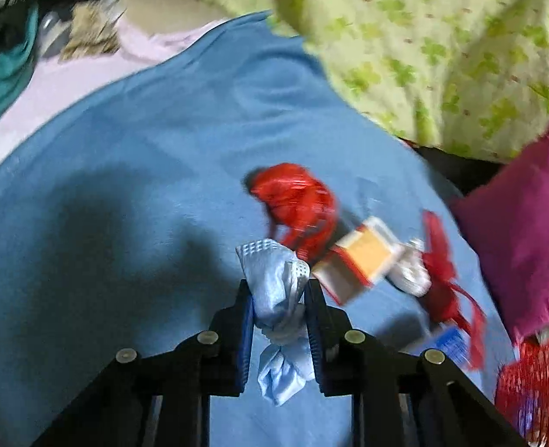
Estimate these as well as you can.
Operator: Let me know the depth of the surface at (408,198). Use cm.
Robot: 42.8 centimeters.
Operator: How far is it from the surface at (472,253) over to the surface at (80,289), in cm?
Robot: 62.7 centimeters.
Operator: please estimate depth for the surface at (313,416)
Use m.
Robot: 0.164 meters.
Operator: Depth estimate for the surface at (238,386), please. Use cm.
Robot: 6.7 centimeters.
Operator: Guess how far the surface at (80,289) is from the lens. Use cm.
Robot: 14.5 centimeters.
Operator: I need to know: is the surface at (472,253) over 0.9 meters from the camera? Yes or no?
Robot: No.
